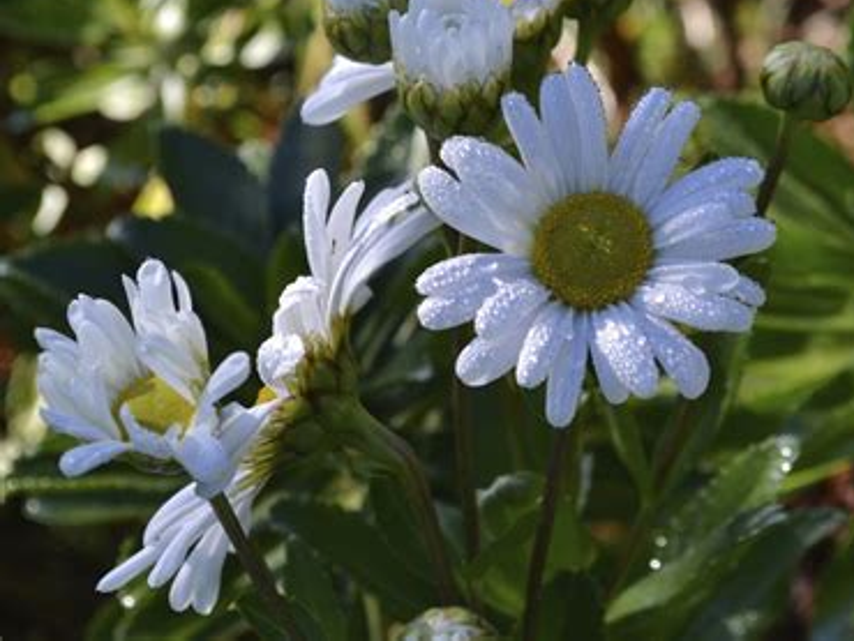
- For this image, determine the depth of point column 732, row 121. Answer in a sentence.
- I'd say 602 mm.
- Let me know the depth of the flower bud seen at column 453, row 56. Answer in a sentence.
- I'd say 451 mm.
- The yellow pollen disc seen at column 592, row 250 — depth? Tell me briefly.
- Close to 449 mm.
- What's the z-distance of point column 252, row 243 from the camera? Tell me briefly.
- Around 616 mm.
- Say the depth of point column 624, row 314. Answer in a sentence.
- I'd say 444 mm.
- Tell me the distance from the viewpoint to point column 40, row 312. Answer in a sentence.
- The camera is 591 mm from point column 40, row 312.
